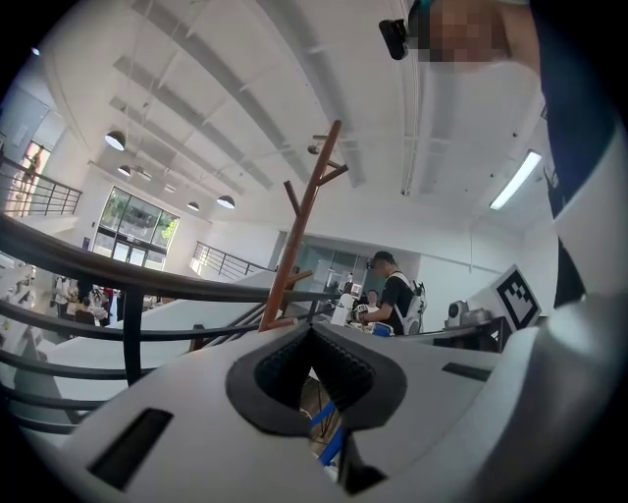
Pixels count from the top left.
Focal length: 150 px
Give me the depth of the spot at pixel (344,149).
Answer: 244cm
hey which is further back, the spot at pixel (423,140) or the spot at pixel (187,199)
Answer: The spot at pixel (187,199)
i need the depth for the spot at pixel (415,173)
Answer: 216cm
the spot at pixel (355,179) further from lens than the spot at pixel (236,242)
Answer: No
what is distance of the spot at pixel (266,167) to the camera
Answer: 364cm
